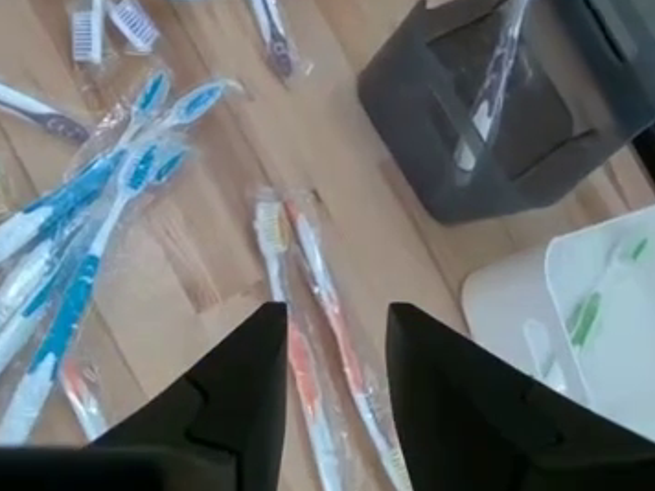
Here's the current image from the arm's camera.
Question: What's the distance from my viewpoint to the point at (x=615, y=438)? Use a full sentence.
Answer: The range from the camera to the point at (x=615, y=438) is 2.5 inches.

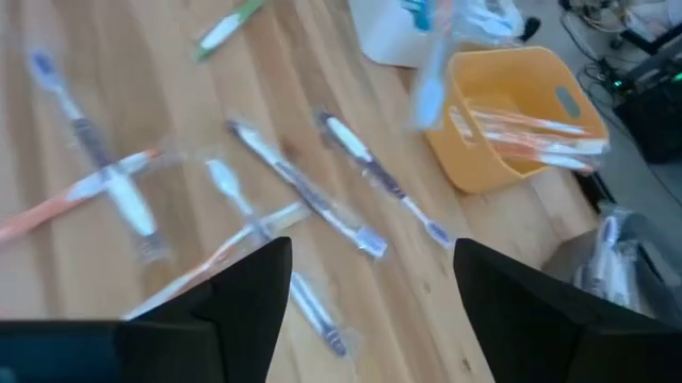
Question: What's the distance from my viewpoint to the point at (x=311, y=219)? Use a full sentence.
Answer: The range from the camera to the point at (x=311, y=219) is 12.1 inches.

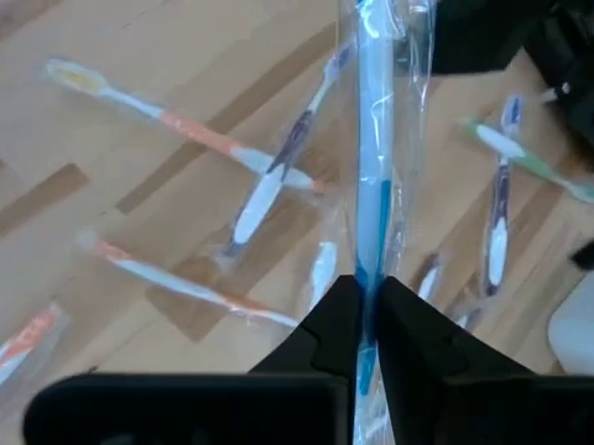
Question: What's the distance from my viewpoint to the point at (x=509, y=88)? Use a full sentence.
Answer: The range from the camera to the point at (x=509, y=88) is 14.5 inches.

